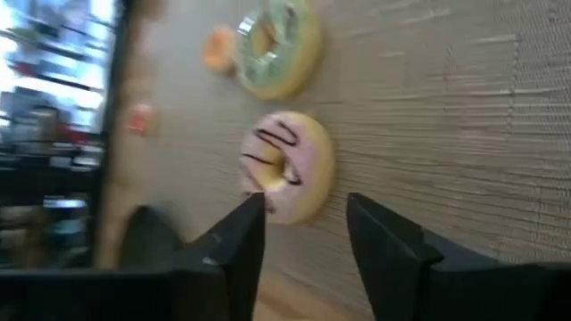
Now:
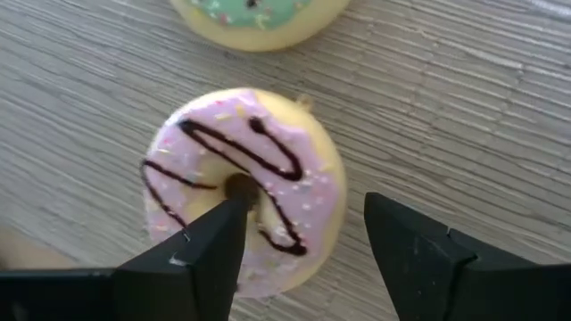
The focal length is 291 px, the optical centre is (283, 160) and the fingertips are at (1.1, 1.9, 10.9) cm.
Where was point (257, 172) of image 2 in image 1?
[283, 147]
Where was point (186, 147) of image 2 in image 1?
[256, 141]
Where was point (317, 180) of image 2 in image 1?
[305, 144]
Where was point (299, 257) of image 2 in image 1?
[299, 185]
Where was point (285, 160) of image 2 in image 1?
[292, 137]
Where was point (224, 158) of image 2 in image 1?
[270, 143]
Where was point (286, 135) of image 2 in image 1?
[293, 126]
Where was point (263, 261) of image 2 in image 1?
[284, 192]
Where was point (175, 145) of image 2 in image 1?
[252, 141]
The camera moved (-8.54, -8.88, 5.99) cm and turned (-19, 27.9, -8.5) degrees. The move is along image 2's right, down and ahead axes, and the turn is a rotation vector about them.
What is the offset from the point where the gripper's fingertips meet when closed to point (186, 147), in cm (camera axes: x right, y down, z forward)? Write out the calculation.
Same point in image 1: (256, 141)
Lens distortion: small
Corrected for the turn = (256, 141) rotated by (19, -27.9, 8.5) degrees = (94, 4)
Parallax in y = 4 - 147 = -143 px
Pixels from centre = 4 - 160 = -156 px
Depth = (focal length * move down - pixels from centre * move ahead) / parallax = (291 * (-8.88) - (-156) * 5.99) / (-143) = (-2584.08 - (-934.44)) / (-143) = -1649.64 / (-143) = 11.5 cm
Right of the camera = (x - centre x) * depth / focal length = (186 - 283) * 11.5 / 291 = -3.8 cm
Down from the camera = (y - centre y) * depth / focal length = (147 - 160) * 11.5 / 291 = -0.5 cm
From the fingertips = (right, down, depth) - fingertips = (-3.8, -0.5, 11.5) - (1.1, 1.9, 10.9) = (-4.9, -2.4, 0.6) cm
Is that point where the fingertips would close? no
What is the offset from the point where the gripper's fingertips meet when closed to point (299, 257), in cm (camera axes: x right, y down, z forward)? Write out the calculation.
Same point in image 1: (299, 185)
Lens distortion: small
Corrected for the turn = (299, 185) rotated by (19, -27.9, 8.5) degrees = (150, 73)
Parallax in y = 73 - 257 = -184 px
Pixels from centre = 73 - 160 = -87 px
Depth = (focal length * move down - pixels from centre * move ahead) / parallax = (291 * (-8.88) - (-87) * 5.99) / (-184) = (-2584.08 - (-521.13)) / (-184) = -2062.95 / (-184) = 11.2 cm
Right of the camera = (x - centre x) * depth / focal length = (299 - 283) * 11.2 / 291 = 0.6 cm
Down from the camera = (y - centre y) * depth / focal length = (257 - 160) * 11.2 / 291 = 3.7 cm
From the fingertips = (right, down, depth) - fingertips = (0.6, 3.7, 11.2) - (1.1, 1.9, 10.9) = (-0.5, 1.8, 0.3) cm
Is that point where the fingertips would close? no
